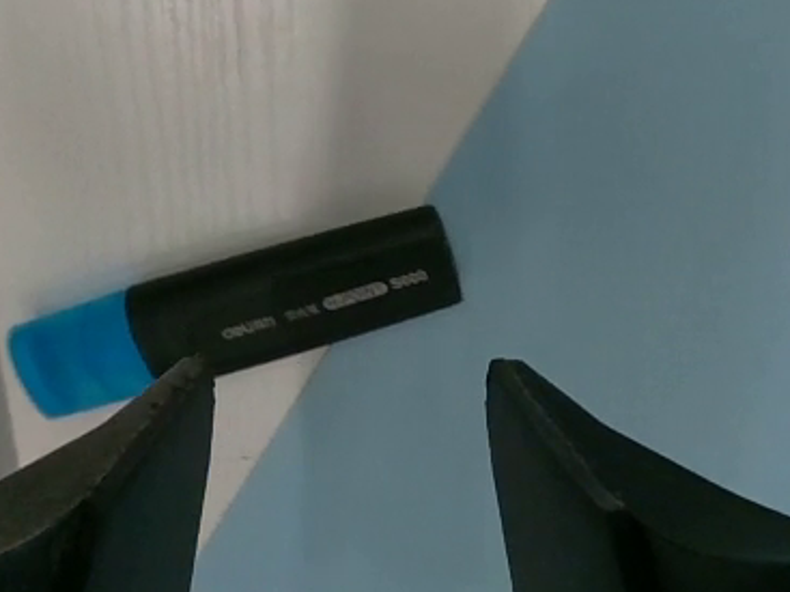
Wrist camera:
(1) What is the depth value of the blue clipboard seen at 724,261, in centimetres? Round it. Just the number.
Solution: 19
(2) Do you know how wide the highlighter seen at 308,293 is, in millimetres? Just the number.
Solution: 25
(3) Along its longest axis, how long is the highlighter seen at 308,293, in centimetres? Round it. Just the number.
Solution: 10
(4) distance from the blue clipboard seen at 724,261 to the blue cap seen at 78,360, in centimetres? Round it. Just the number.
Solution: 15
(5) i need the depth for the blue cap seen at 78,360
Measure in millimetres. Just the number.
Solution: 193
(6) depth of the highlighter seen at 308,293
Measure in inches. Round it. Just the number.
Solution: 7
